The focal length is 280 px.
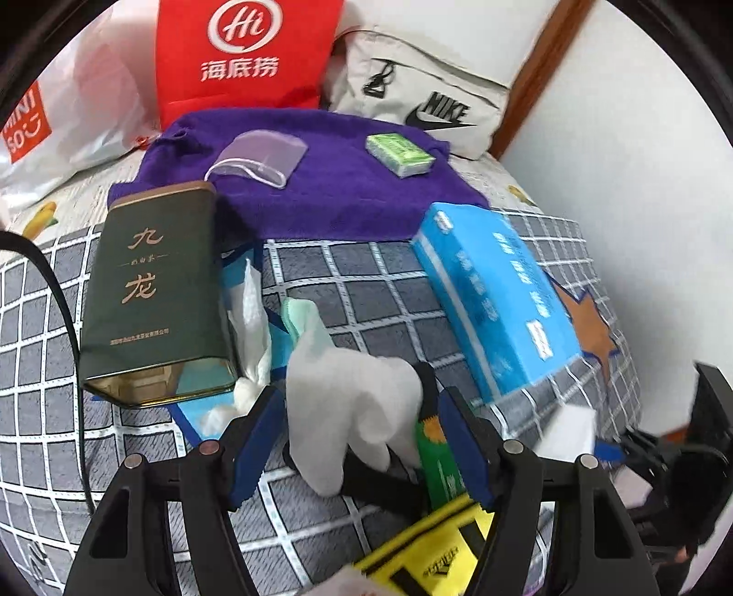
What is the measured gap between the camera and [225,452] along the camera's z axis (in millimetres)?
69

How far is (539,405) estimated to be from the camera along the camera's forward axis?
0.667ft

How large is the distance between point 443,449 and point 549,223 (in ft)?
1.315

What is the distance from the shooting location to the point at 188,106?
0.756ft

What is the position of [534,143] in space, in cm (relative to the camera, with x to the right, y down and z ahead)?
(42.7, -43.2, 49.6)

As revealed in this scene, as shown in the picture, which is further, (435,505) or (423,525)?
(435,505)

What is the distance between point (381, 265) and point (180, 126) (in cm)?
27.8

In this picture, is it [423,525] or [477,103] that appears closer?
[423,525]

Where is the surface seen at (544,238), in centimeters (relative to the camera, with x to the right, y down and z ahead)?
(27.0, -11.9, 34.0)

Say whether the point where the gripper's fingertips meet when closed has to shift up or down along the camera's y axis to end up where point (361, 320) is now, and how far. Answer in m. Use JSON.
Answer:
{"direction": "up", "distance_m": 0.034}

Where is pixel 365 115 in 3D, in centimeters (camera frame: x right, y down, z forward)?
(0.6, -28.2, 31.7)

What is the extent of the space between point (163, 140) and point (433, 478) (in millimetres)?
356

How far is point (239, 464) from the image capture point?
67mm

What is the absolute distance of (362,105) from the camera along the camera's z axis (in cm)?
30.4

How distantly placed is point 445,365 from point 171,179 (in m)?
0.291

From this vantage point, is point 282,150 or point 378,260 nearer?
point 378,260

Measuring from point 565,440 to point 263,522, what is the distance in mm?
195

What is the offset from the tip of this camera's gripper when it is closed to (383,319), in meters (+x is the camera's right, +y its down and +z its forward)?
(0.016, -0.034, 0.071)

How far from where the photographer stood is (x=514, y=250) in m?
0.199

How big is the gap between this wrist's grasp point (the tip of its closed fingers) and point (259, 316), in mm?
64

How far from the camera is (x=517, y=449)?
0.069 meters

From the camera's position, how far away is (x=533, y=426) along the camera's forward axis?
193 mm

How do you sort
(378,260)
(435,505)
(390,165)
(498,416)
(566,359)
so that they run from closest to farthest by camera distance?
(435,505)
(566,359)
(498,416)
(378,260)
(390,165)

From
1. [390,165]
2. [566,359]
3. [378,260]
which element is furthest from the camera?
[390,165]

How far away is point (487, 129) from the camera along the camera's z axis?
383 millimetres

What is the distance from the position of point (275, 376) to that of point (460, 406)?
11.1 centimetres

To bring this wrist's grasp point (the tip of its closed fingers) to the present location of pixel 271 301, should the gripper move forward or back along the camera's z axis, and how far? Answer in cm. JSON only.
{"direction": "forward", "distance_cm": 5.4}
